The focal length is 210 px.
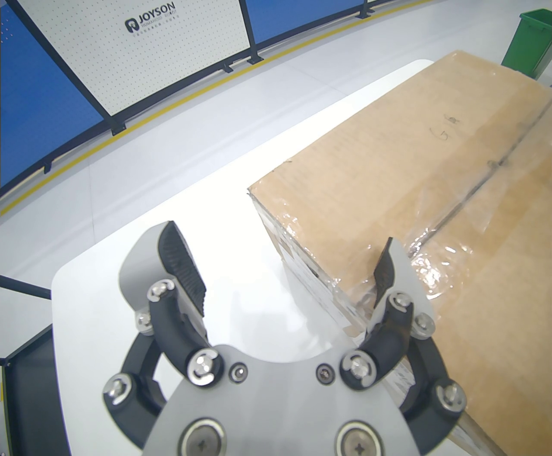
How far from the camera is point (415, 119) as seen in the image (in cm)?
17.6

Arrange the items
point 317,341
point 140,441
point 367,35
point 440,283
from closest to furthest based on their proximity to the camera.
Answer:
point 140,441, point 440,283, point 317,341, point 367,35

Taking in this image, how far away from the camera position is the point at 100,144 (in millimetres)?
1780

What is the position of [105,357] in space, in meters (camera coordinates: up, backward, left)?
(-0.188, -0.281, 0.257)

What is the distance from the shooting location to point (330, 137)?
0.593 feet

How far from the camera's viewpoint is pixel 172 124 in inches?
67.76

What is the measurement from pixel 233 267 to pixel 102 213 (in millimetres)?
1541

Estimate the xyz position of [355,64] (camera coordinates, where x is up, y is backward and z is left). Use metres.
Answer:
(1.425, -1.724, -0.639)

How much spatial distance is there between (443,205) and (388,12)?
348.8cm

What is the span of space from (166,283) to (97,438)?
34.5 cm

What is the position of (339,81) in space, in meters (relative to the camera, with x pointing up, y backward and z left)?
(1.187, -1.626, -0.467)

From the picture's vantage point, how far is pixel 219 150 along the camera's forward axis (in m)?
1.437

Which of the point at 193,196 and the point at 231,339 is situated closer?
the point at 231,339

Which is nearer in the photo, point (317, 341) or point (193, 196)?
point (317, 341)

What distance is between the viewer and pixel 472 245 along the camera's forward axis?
11.9 cm

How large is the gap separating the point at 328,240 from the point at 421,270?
0.056 m

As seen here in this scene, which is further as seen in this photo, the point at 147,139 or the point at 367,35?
the point at 367,35

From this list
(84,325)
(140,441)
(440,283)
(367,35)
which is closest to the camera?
(140,441)

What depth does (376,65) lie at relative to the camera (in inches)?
65.61

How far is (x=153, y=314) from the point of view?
0.075 meters

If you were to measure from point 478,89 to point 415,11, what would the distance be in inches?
134.94

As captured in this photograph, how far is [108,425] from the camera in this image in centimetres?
23.8

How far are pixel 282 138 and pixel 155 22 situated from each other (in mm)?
2019
